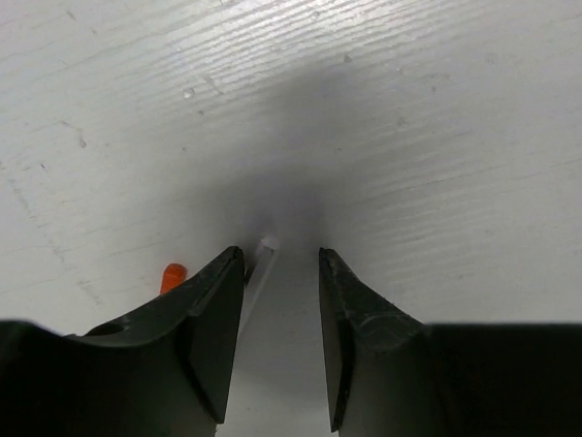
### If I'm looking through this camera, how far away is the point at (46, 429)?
About 4.3 cm.

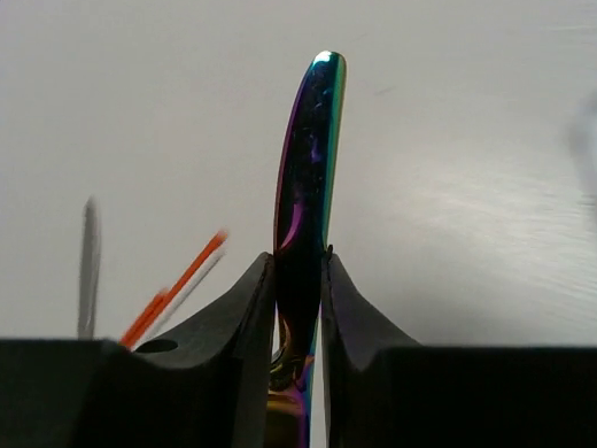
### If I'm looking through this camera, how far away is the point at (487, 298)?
About 28.0 cm.

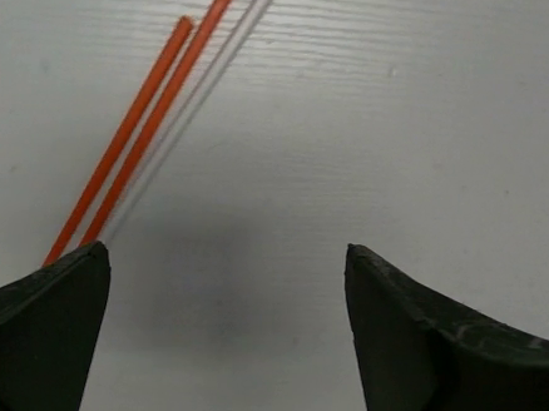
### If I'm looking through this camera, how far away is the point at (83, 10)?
About 22.0 cm.

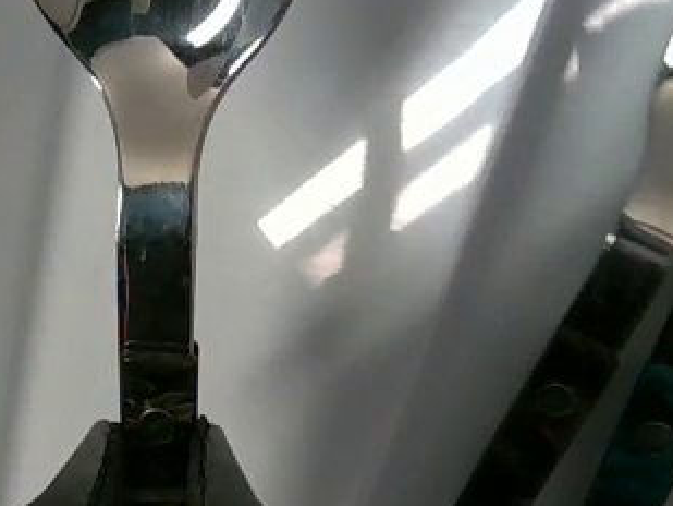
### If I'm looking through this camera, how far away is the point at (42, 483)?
About 21.9 cm.

